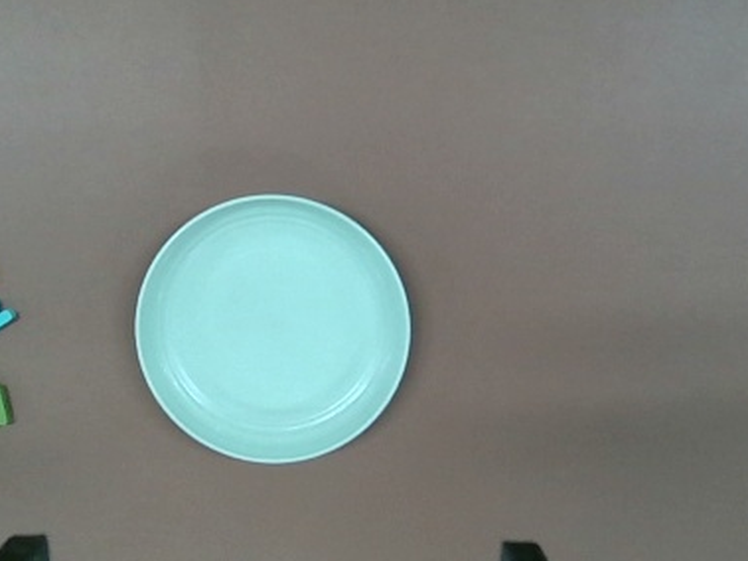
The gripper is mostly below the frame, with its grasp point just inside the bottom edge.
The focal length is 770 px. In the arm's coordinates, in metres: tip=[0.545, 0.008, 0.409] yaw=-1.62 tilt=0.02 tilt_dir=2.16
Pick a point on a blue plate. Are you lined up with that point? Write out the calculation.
Blue plate: pixel (273, 317)
Spot straight below the gripper: (320, 291)
Error right in the picture ≈ -0.035 m
Error up in the picture ≈ -0.019 m
Picture right, in the arm's axes = (cos(yaw), sin(yaw)) = (cos(-1.62), sin(-1.62)) = (-0.049, -0.999)
Picture up, in the arm's axes = (-sin(yaw), cos(yaw)) = (0.999, -0.049)
Move = error right × picture right + error up × picture up = -0.035 × (-0.049, -0.999) + (-0.019) × (0.999, -0.049) = (-0.017, 0.036) m
Target = tip + move = (0.545, 0.008) + (-0.017, 0.036) = (0.528, 0.044) m
Length of the move = √((-0.017)² + 0.036²) = 0.040 m
Lined up (within 0.02 m)? 0.040 ≥ 0.02, so no
